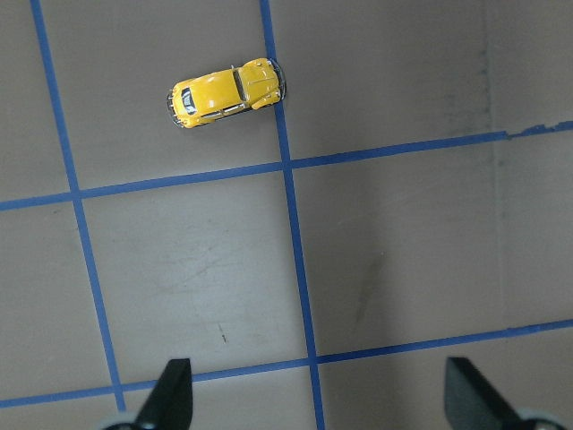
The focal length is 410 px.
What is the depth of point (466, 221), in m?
0.487
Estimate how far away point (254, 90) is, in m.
0.430
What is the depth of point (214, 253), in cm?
48.6
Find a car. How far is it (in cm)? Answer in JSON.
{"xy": [201, 100], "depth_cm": 41.9}
